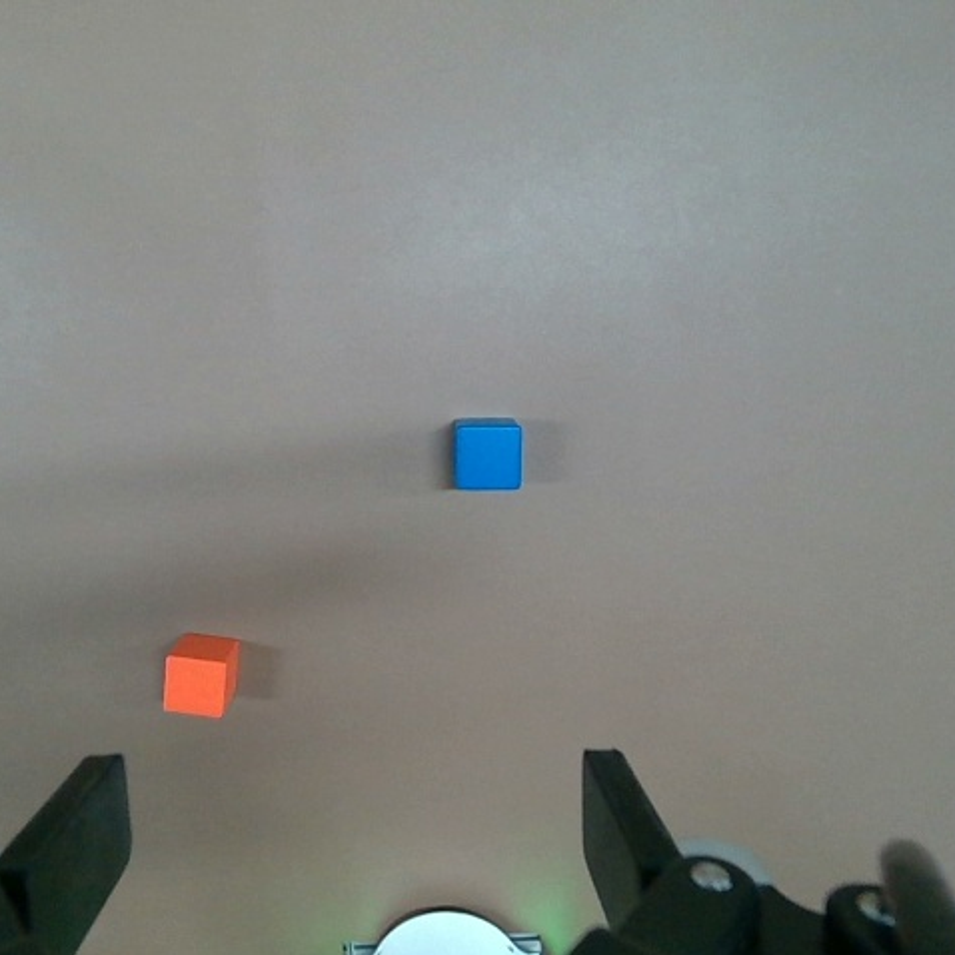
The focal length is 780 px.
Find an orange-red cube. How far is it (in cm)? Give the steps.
Position in the image: (198, 674)
Edges: (197, 717), (207, 635)
Apparent size = √((207 − 197)² + (717 − 635)²) = 83 px
True size ≈ 6.7 cm
Depth = focal length × true size / apparent size = 780 × 6.7 / 83 = 63.0 cm
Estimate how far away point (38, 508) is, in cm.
65.4
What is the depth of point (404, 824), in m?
0.70
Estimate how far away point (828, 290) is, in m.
0.60
